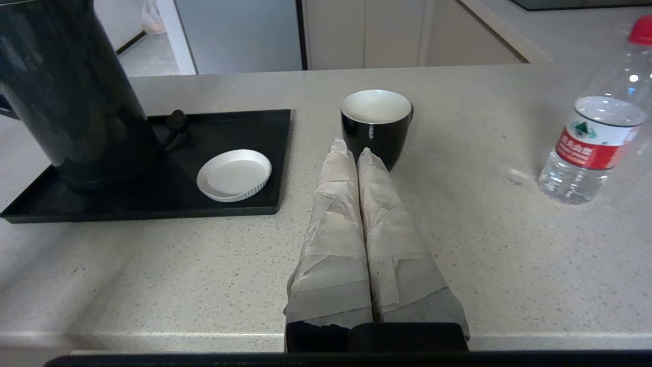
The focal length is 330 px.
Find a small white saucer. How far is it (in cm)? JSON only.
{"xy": [234, 175], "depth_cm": 44.1}
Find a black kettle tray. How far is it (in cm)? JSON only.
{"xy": [161, 195], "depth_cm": 42.2}
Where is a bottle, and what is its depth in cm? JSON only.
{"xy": [607, 118], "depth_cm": 32.7}
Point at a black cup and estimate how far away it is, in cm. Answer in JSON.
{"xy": [377, 111], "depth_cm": 44.2}
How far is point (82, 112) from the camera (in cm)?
38.4
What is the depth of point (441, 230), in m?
0.379
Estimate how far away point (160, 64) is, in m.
3.124
